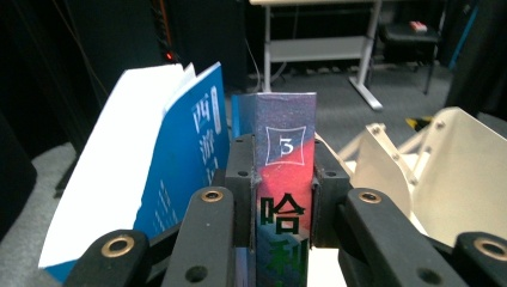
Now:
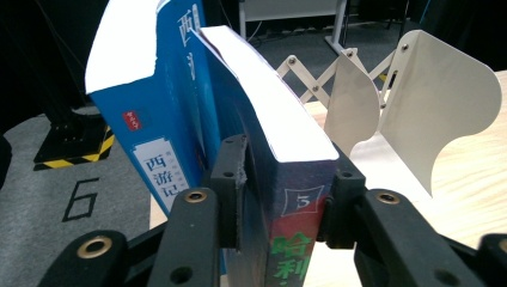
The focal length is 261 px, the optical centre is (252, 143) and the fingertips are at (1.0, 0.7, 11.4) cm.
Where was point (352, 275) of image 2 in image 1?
out of view
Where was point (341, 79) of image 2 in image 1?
[366, 152]
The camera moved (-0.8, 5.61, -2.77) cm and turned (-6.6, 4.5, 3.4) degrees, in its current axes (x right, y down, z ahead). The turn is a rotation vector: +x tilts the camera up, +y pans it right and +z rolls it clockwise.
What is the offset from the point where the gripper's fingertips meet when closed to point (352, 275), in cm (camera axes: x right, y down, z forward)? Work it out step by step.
Same point in image 1: out of view, so can't triangulate
Depth by eye ~ 27.9 cm
Right of the camera ~ 10.7 cm
Down from the camera ~ 14.3 cm
From the fingertips = (right, down, depth) - fingertips = (10.7, 14.3, 27.9) - (1.0, 0.7, 11.4) = (9.7, 13.6, 16.5) cm
If I closed now, would that point be between the fingertips? no
